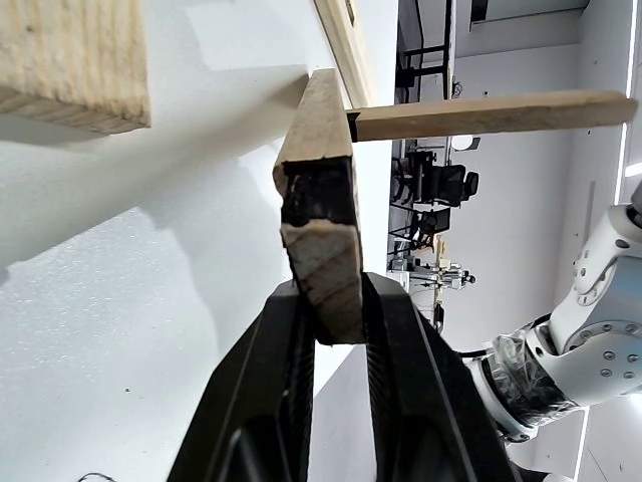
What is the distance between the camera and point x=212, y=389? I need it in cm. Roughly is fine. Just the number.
6
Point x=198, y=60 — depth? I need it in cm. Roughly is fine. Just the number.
14
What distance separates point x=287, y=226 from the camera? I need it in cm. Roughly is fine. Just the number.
7
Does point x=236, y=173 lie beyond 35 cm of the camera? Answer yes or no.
no
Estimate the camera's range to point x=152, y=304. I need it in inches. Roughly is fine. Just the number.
5
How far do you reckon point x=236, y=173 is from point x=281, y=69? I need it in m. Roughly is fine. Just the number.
0.09
